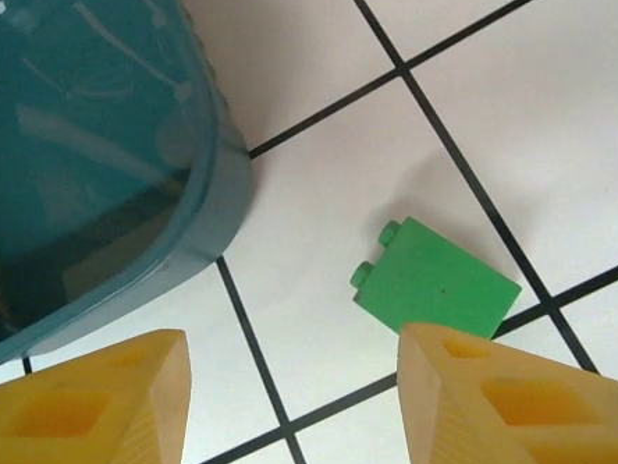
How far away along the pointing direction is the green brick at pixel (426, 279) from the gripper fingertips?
In the gripper's forward direction, the gap from the tips to the green brick at pixel (426, 279) measures 6.3 centimeters.
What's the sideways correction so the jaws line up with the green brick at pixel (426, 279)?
Lining my fingers up with the green brick at pixel (426, 279) takes a sideways move of 4.2 centimeters to the right.
